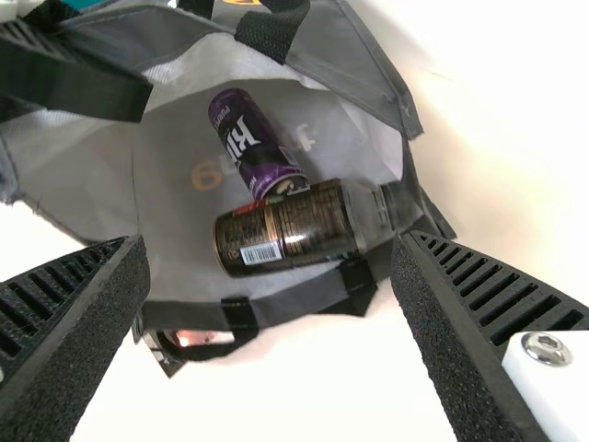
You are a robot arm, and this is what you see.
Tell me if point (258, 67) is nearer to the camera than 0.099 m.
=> No.
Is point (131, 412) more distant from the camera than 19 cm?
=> Yes.
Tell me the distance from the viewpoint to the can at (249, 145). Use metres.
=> 0.357 m.
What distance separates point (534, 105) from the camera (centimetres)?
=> 36.7 cm.
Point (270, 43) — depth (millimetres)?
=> 175 mm.
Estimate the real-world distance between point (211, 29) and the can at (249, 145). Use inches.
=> 7.2 in.
